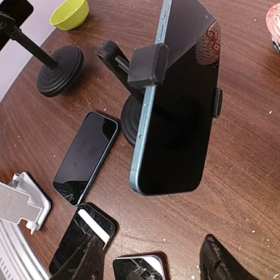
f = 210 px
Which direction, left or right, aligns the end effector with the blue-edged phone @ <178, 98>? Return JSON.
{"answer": "right"}
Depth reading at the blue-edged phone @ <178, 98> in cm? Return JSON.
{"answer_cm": 13.0}
